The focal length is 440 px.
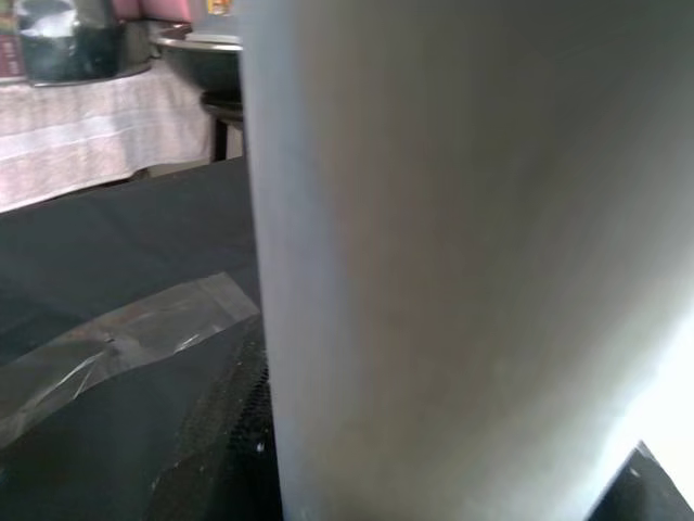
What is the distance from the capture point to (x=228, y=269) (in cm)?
30.1

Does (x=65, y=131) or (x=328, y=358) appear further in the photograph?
(x=65, y=131)

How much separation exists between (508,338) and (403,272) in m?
0.014

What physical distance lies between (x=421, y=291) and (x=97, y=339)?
25.2 centimetres

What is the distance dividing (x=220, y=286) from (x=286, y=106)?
0.836 ft

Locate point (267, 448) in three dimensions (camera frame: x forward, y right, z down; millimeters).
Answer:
(64, -12, 28)

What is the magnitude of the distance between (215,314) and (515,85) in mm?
252

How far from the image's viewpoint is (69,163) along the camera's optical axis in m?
0.575

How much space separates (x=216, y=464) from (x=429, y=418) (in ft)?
0.096

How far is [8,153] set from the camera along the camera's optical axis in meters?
0.524

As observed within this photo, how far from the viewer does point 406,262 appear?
0.047 m

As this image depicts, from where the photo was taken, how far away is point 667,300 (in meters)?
0.048

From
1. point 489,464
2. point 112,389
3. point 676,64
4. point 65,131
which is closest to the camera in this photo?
point 676,64

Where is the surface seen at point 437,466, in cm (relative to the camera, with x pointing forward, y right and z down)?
(5.9, 1.2, 2.8)

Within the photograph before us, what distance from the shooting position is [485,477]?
59 millimetres

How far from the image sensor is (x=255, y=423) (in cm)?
6.3

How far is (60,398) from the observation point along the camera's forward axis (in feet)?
0.704

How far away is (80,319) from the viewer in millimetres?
258

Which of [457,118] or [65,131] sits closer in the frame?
[457,118]

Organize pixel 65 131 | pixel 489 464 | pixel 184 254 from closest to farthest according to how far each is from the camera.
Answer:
pixel 489 464
pixel 184 254
pixel 65 131

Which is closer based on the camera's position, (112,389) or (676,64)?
(676,64)

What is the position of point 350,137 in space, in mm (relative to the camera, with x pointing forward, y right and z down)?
(45, 0, -12)

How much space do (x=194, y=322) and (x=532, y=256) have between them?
0.245 meters
